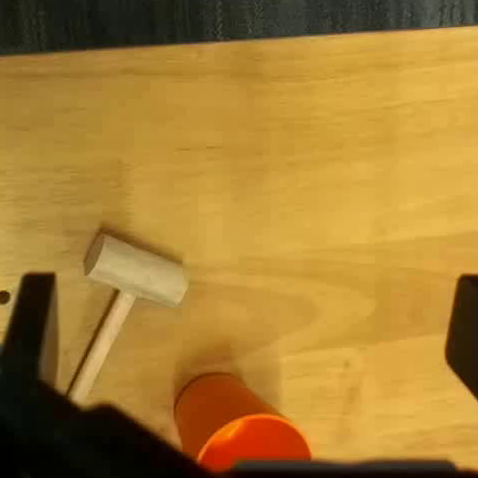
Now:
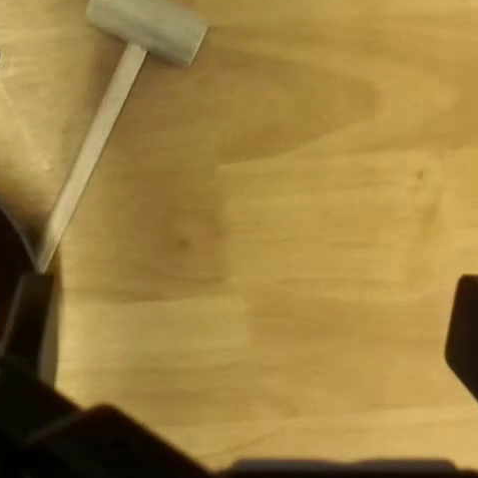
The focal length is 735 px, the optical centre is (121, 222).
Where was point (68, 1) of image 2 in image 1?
[67, 251]
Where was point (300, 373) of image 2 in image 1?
out of view
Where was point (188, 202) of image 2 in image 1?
[166, 400]
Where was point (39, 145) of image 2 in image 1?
hidden
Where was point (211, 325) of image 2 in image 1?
out of view
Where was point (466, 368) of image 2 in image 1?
on the gripper
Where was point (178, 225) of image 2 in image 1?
[157, 418]
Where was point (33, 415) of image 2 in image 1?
on the gripper
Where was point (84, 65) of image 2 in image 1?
[81, 301]
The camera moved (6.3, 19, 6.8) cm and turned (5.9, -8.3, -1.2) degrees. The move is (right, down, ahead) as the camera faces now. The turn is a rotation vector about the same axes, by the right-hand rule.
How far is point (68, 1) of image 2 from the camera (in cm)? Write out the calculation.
Same point in image 1: (67, 251)
Lens distortion: small
With the camera's turn undone = (67, 251) rotated by (-5.9, 8.3, 1.2) degrees = (172, 327)
Shift in y = 327 - 1 = 326 px
Pixels from centre = 327 - 222 = 105 px
Depth = (focal length * move down - pixels from centre * move ahead) / shift = (735 * 19 - 105 * 6.8) / 326 = (13965 - 714) / 326 = 13251 / 326 = 40.6 cm
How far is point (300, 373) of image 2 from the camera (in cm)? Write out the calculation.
Same point in image 1: out of view, so can't triangulate
Depth: about 44.1 cm
